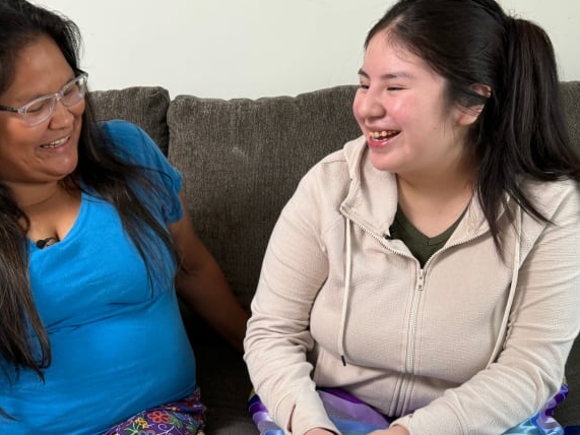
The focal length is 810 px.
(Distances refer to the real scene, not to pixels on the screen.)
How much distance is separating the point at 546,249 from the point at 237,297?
73 centimetres

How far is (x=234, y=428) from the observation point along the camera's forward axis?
1521 mm

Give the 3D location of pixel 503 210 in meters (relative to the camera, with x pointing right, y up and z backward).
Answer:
(0.34, 0.01, -1.30)

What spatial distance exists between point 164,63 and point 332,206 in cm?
91

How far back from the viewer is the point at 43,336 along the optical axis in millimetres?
1302

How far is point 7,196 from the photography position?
4.36ft

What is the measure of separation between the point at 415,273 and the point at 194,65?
39.2 inches

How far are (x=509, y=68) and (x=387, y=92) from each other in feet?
0.64

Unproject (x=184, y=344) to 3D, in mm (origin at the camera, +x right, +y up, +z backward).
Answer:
(-199, -238, -1520)

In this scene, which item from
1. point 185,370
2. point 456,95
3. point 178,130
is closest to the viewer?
point 456,95

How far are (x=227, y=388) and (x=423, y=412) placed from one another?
1.75 ft

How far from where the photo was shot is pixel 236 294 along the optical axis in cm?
180

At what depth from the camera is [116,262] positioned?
1.37 meters

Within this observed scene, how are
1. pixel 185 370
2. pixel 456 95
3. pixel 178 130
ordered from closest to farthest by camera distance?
pixel 456 95 < pixel 185 370 < pixel 178 130

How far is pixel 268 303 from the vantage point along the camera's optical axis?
141 centimetres

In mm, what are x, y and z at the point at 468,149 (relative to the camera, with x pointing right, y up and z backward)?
(287, 109, -1320)

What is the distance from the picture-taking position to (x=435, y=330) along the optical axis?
4.32 feet

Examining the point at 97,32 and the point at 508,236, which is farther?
the point at 97,32

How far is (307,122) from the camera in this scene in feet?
5.69

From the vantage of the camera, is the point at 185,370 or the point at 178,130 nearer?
the point at 185,370

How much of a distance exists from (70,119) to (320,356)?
60cm

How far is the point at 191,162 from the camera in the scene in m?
1.74
